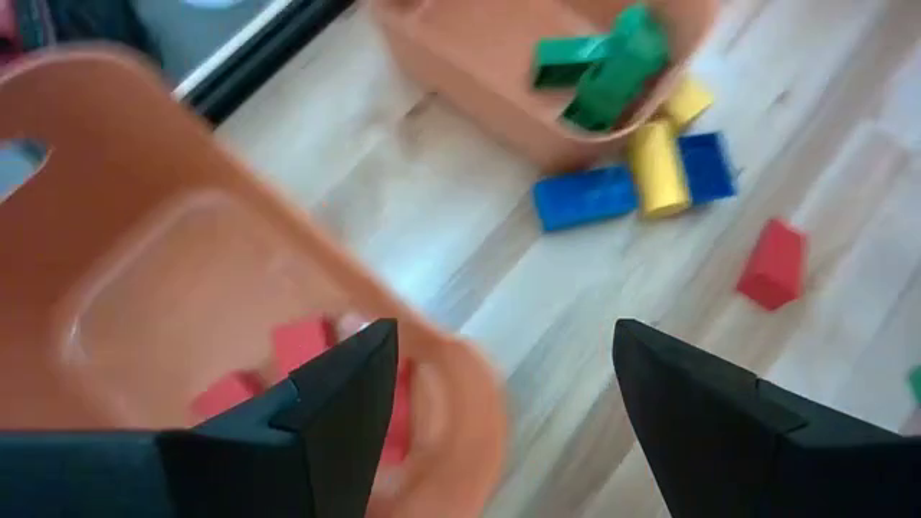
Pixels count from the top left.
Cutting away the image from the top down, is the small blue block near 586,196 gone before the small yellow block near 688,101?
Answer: No
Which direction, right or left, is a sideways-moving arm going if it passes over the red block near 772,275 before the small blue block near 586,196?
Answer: Left
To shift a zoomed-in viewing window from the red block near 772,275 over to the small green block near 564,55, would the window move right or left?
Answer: Left
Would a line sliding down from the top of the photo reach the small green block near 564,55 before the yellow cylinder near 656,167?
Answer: Yes
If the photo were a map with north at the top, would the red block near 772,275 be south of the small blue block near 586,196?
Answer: Yes
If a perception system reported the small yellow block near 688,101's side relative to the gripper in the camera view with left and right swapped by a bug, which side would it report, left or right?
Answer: Left
